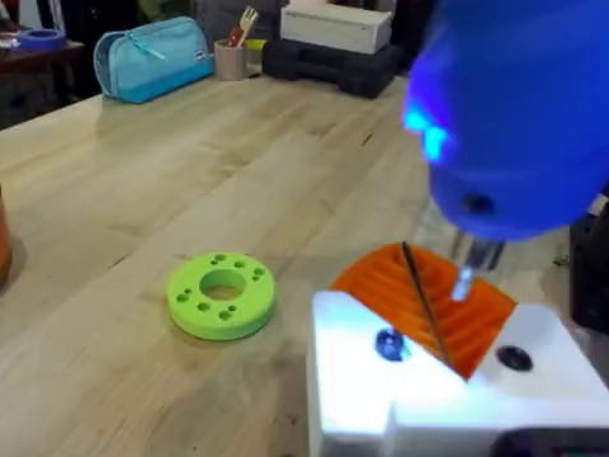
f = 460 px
Locate the green disc with one point. Don't guess: give "null" if it isn't shown. (222, 293)
Please tell me the depth of the spot at (272, 93) as seen from the camera. Answer in a sentence. The camera sees the spot at (272, 93) at a depth of 81.8 cm.
Find any table. Give the pixel, then the depth in cm. Don't guess: give "null" if it isn't shown. (118, 165), 56.4 cm
